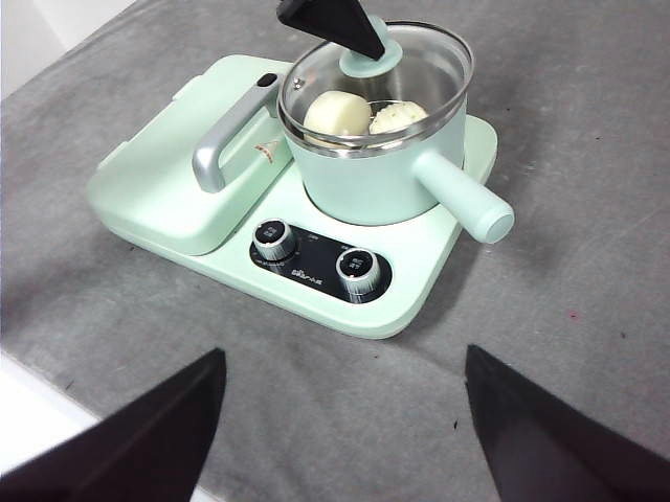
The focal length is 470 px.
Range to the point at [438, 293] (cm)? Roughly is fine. Approximately 42 centimetres.
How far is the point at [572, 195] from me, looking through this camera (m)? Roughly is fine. Approximately 0.46 metres.
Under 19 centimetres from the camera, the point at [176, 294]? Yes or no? No.
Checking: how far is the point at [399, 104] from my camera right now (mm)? Approximately 403 millimetres.
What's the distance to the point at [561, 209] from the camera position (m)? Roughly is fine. Approximately 0.45 metres.
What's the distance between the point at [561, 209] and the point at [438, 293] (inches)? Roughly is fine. Approximately 6 inches.
